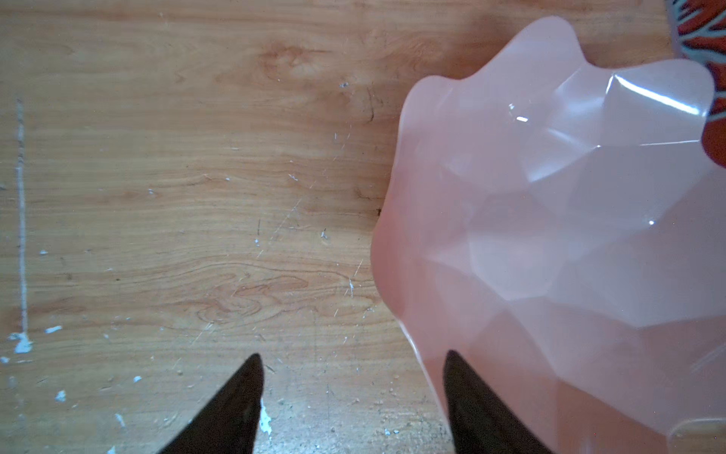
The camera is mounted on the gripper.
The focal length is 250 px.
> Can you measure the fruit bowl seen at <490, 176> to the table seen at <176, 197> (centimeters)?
Close to 25.4 cm.
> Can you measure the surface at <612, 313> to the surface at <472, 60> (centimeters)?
Close to 23.0 cm.
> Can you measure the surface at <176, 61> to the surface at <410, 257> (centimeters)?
Close to 24.3 cm.
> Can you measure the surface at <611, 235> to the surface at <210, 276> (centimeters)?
Close to 32.7 cm.
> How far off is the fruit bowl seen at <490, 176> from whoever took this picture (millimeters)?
I'd estimate 214 mm.
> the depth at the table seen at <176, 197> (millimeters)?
About 197 mm from the camera.
